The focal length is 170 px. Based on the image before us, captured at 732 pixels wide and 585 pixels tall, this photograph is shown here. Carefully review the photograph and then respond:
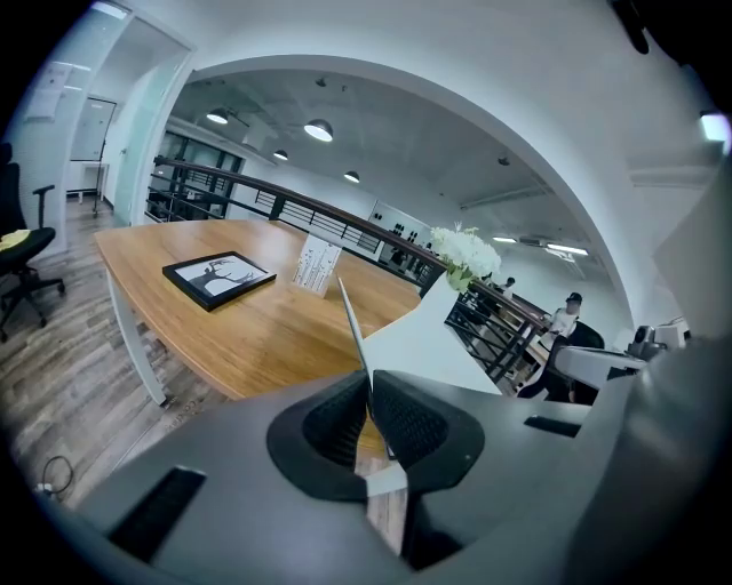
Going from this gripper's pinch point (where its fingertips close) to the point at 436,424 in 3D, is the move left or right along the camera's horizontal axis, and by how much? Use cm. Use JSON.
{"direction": "right", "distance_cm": 2.1}

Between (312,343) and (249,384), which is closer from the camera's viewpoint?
(249,384)

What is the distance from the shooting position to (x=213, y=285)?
0.848 feet

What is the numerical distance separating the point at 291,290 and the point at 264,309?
105 mm

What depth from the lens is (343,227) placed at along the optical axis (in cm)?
629.9

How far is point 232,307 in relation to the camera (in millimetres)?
253

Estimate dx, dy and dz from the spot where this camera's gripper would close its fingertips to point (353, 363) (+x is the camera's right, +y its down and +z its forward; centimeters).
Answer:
(-3.1, 7.5, 17.3)

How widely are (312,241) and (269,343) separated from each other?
0.881 ft

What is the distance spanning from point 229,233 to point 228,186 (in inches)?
308.67

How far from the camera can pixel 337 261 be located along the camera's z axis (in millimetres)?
820

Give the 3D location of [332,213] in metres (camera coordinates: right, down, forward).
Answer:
(-0.243, -0.530, 1.124)

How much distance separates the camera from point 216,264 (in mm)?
315

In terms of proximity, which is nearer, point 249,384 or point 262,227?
point 249,384

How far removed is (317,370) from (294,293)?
21.6 cm

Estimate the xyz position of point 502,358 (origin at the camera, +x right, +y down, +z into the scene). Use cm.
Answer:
(138.6, 70.6, 143.8)

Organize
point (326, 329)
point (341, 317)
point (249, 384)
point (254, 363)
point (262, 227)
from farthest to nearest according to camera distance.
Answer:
point (262, 227) → point (341, 317) → point (326, 329) → point (254, 363) → point (249, 384)

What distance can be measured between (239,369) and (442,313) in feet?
1.294

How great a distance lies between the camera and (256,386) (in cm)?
16.8

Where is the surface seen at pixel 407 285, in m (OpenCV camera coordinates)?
(0.252, -0.028, 1.062)

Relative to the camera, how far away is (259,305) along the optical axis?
11.55 inches

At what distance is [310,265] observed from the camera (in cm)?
42.0

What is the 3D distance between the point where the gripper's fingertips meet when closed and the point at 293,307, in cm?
28.3

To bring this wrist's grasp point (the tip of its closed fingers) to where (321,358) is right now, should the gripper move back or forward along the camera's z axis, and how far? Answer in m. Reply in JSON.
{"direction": "forward", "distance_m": 0.151}

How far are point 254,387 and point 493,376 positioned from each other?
218.1 cm

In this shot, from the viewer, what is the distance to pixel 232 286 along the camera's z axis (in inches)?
11.26

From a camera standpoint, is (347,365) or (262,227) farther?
(262,227)

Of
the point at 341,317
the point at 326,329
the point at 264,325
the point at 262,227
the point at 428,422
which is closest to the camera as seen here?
the point at 428,422
